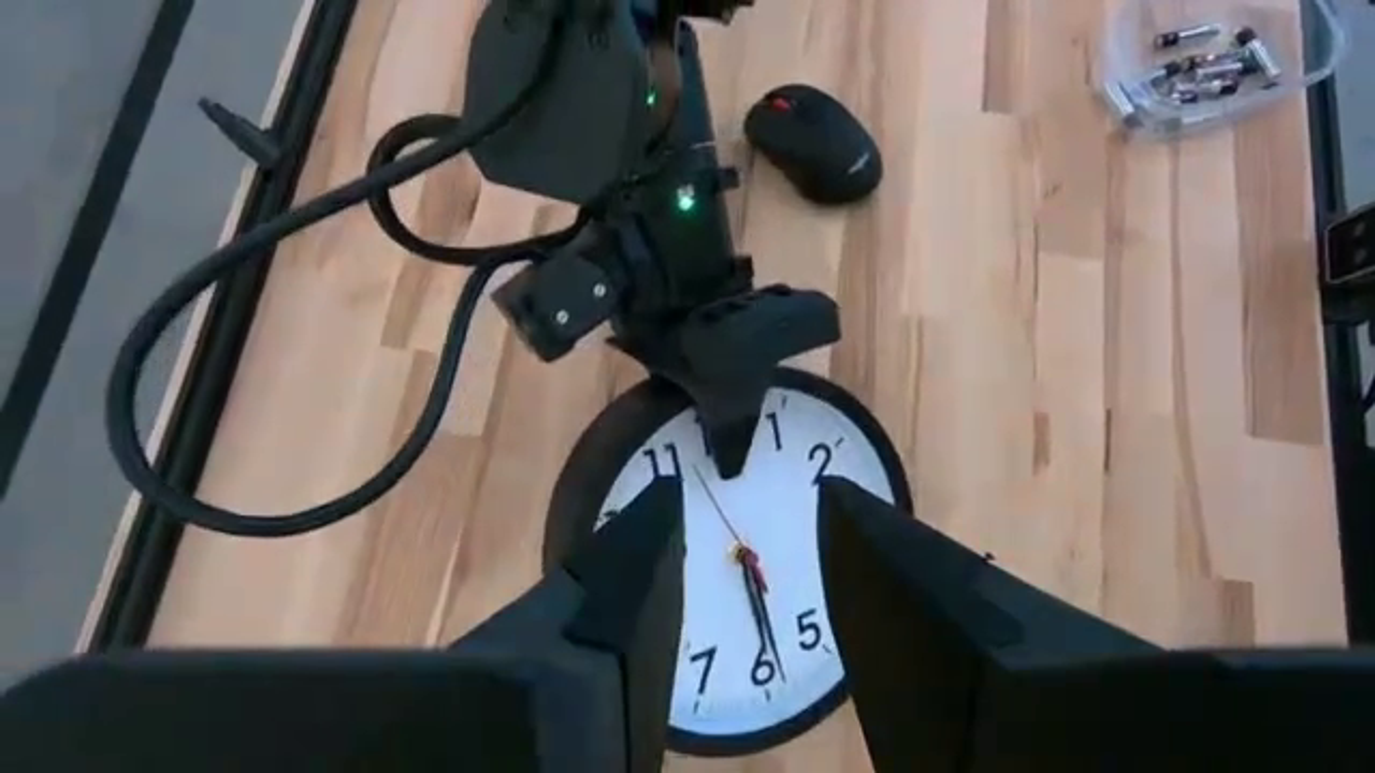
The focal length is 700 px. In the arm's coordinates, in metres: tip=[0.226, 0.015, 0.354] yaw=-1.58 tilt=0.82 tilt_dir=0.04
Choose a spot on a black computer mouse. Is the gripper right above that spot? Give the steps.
Black computer mouse: at (808, 136)
Going straight down, the gripper lands at: (745, 683)
Error right in the picture: about 0.056 m
Error up in the picture: about 0.342 m
Picture right, in the arm's axes = (cos(yaw), sin(yaw)) = (cos(-1.58), sin(-1.58)) = (-0.009, -1.000)
Picture up, in the arm's axes = (-sin(yaw), cos(yaw)) = (1.000, -0.009)
Move = error right * picture right + error up * picture up = 0.056 * (-0.009, -1.000) + 0.342 * (1.000, -0.009) = (0.341, -0.059) m
Goal = tip + move = (0.226, 0.015) + (0.341, -0.059) = (0.567, -0.044) m
Distance to move = sqrt(0.341^2 + (-0.059)^2) = 0.346 m
Lined up (within 0.02 m)? 0.346 >= 0.02, so no
